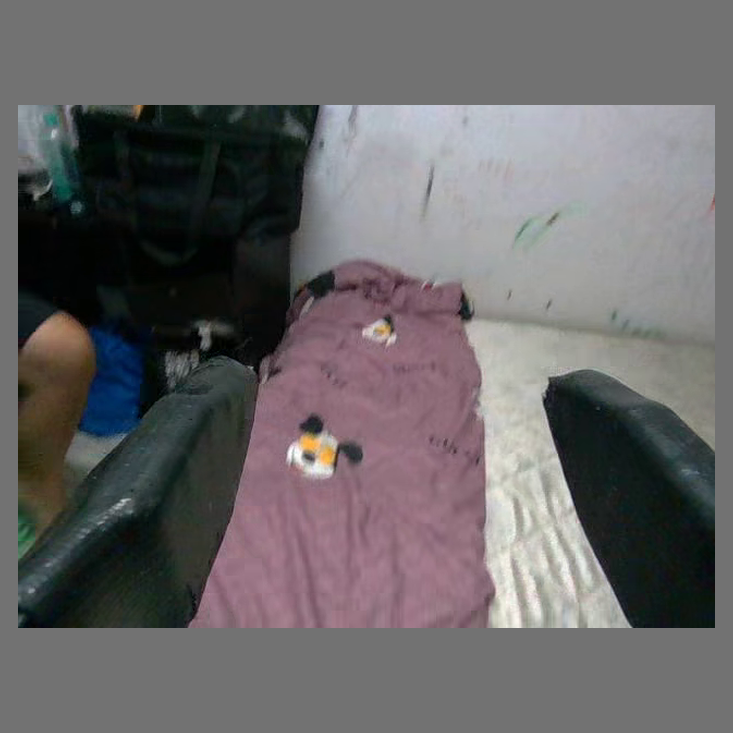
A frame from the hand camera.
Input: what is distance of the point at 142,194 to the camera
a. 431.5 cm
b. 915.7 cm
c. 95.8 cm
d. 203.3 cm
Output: c. 95.8 cm
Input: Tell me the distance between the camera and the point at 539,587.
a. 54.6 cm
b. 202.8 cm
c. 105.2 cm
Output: a. 54.6 cm
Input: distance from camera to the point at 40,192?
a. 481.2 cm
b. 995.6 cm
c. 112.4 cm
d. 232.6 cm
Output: c. 112.4 cm
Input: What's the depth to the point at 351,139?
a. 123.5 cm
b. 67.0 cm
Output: a. 123.5 cm
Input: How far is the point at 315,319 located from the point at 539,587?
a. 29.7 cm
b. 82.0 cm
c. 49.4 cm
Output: b. 82.0 cm
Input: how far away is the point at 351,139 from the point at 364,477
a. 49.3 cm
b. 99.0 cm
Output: b. 99.0 cm
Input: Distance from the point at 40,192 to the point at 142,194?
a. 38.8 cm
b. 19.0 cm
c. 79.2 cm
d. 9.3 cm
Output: a. 38.8 cm
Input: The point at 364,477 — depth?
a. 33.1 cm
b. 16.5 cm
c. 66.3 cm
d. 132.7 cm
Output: c. 66.3 cm
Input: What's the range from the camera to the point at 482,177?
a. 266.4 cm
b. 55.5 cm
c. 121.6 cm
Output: c. 121.6 cm
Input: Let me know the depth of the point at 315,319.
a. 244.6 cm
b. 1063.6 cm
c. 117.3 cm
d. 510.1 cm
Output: c. 117.3 cm
